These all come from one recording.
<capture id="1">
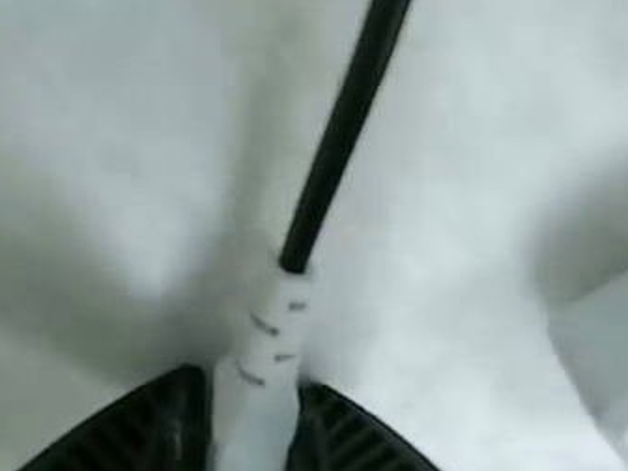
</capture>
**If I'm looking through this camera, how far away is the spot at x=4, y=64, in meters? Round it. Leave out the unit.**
0.09

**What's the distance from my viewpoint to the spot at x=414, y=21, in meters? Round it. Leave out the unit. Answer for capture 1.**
0.09

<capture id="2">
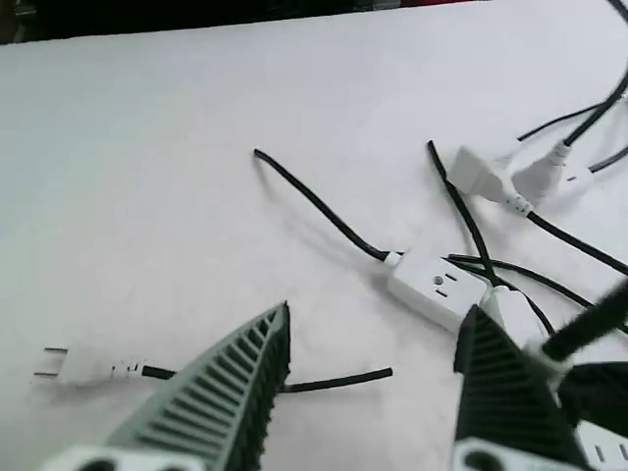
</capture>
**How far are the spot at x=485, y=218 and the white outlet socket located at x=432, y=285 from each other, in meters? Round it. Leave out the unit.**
0.06

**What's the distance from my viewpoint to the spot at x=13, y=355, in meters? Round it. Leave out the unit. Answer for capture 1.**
0.12

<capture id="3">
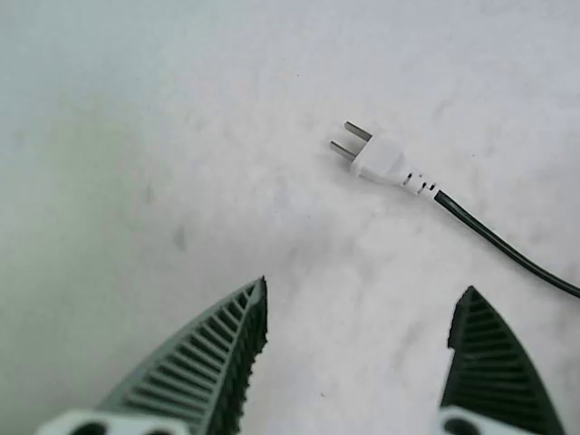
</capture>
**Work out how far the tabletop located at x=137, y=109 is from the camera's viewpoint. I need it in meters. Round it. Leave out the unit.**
0.18

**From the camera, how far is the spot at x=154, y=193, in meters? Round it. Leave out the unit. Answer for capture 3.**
0.17

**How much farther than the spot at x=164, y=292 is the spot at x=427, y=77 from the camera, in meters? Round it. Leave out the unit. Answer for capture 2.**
0.08

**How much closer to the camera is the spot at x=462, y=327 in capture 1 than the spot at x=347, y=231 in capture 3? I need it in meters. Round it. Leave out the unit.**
0.05

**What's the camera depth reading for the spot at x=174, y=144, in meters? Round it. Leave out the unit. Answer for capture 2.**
0.27

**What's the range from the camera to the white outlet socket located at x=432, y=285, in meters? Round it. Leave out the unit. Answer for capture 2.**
0.23

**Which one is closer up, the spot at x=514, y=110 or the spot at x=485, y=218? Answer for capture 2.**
spot at x=485, y=218

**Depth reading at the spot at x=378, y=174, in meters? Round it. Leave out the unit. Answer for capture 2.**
0.27

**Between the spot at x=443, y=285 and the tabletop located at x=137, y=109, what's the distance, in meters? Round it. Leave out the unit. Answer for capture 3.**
0.15

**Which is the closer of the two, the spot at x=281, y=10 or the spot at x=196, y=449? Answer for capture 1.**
spot at x=281, y=10

